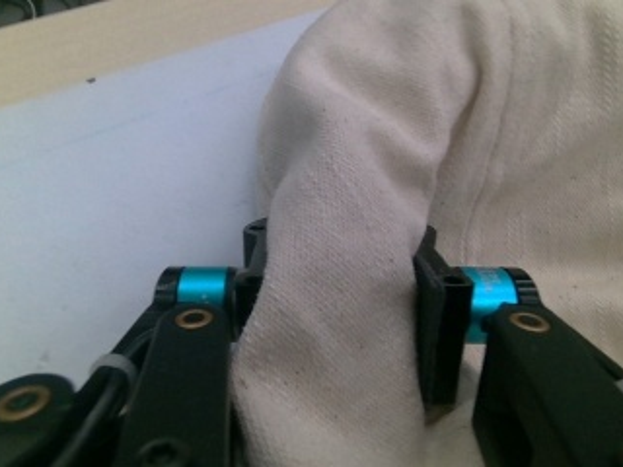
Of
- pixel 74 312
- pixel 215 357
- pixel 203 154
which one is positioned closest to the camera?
pixel 215 357

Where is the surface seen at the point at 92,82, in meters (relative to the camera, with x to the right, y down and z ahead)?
(-0.078, -0.054, 0.147)

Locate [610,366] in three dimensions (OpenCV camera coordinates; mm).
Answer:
(46, 21, 67)

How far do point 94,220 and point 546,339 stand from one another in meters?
0.12

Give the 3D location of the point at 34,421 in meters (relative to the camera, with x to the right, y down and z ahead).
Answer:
(-0.035, 0.024, 0.051)

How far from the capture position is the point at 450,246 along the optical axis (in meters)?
0.10

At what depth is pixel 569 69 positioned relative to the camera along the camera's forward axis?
4.16 inches

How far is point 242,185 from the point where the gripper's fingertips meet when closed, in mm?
38

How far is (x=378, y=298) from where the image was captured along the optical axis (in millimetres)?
78

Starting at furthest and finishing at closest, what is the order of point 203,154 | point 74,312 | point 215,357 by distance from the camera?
point 203,154, point 74,312, point 215,357

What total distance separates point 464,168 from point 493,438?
6.1cm

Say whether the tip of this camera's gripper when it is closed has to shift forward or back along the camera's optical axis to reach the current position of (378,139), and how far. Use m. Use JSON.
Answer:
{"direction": "back", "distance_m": 0.028}

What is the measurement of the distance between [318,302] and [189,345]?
0.073 ft

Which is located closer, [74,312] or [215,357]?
[215,357]

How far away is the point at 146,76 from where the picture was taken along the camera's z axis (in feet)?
0.49

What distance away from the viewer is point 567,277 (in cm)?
9.9

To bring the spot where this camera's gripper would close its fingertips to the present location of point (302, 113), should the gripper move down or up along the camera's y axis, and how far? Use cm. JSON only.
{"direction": "up", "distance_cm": 3.2}

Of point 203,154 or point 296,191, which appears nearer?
point 296,191

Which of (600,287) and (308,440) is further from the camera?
(600,287)

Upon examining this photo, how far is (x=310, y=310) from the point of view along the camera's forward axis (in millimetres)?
72

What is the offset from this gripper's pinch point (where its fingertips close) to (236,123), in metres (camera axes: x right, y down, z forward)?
(-0.030, -0.044, 0.028)

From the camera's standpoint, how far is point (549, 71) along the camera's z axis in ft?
0.34

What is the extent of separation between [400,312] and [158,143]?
97 mm

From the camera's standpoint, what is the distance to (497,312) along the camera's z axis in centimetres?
7.5

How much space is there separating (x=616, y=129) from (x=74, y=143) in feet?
0.51

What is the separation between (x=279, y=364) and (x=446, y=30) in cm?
8.3

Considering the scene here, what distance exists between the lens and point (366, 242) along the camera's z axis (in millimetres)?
78
